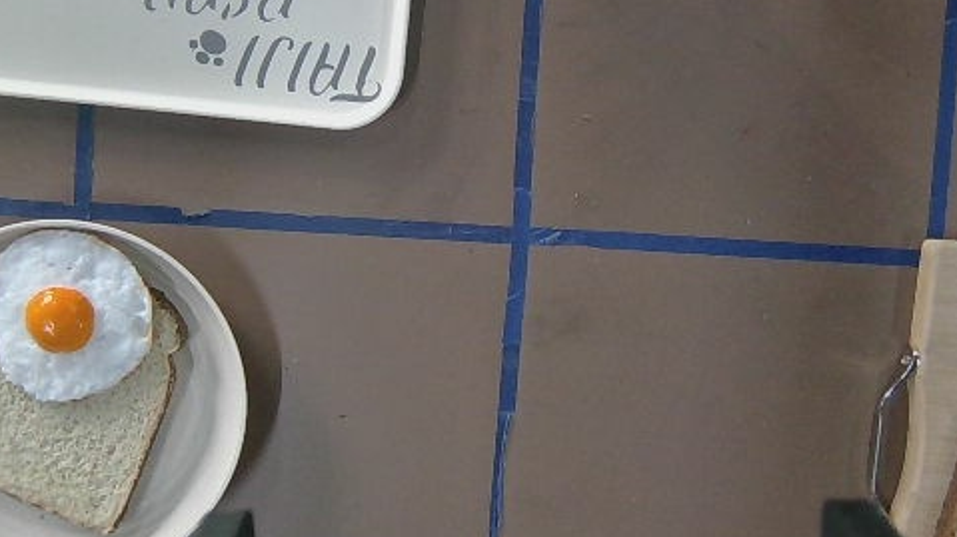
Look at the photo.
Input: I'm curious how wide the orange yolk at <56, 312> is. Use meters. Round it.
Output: 0.03 meters
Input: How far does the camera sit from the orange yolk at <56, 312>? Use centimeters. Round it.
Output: 48 centimeters
